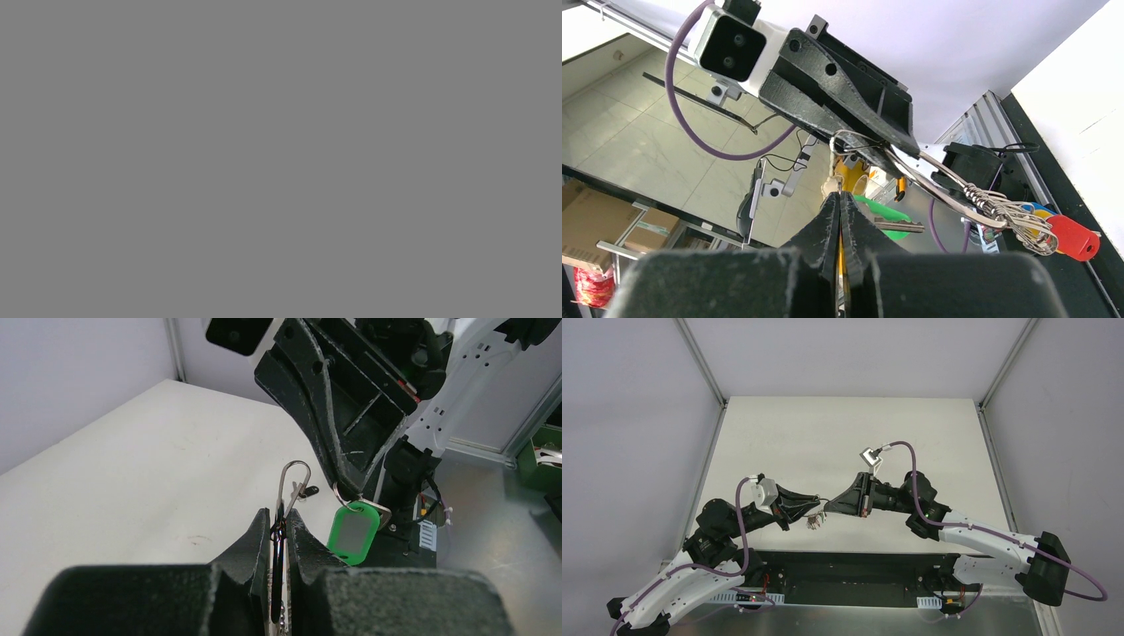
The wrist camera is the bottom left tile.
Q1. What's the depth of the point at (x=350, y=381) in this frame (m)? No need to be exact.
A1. 0.19

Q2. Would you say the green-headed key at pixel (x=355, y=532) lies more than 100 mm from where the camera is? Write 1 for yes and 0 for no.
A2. 1

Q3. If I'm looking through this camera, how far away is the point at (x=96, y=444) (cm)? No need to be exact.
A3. 69

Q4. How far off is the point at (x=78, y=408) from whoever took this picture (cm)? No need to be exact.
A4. 71

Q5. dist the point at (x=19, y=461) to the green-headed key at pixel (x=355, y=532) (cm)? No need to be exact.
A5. 78

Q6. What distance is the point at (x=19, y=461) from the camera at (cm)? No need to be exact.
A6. 62

